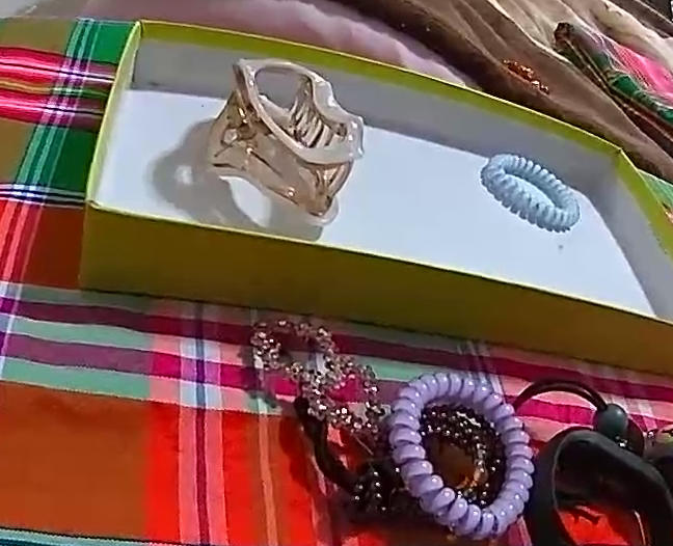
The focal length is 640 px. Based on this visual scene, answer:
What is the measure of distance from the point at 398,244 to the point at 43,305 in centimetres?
13.9

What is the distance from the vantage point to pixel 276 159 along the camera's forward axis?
9.13 inches

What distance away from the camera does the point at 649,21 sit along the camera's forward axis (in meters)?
1.57

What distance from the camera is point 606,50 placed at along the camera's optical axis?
77.8 cm

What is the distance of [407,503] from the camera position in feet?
0.56

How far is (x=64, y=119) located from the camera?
0.26 meters

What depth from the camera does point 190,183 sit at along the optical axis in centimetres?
24.5

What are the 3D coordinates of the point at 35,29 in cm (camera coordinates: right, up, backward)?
(-15.5, 14.1, -30.4)

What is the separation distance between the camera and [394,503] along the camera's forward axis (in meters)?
0.17

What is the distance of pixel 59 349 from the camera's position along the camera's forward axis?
0.17 metres

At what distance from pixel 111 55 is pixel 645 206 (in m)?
0.30

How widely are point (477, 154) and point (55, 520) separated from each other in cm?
28.6

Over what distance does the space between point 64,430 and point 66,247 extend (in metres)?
0.07

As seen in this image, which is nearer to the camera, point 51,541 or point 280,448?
point 51,541

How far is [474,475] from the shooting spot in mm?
179

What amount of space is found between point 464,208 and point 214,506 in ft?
0.63

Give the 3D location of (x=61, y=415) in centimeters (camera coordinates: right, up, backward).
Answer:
(-7.3, -3.6, -15.7)

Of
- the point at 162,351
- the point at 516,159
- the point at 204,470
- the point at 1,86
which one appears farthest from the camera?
the point at 516,159

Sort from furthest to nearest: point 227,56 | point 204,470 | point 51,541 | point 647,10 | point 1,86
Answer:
point 647,10 → point 227,56 → point 1,86 → point 204,470 → point 51,541

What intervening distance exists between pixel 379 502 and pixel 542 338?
10.6 centimetres

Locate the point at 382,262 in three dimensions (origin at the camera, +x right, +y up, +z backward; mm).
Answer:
(14, 4, -199)

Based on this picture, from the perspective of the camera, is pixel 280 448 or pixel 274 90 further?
pixel 274 90

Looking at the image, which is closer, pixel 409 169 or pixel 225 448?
pixel 225 448
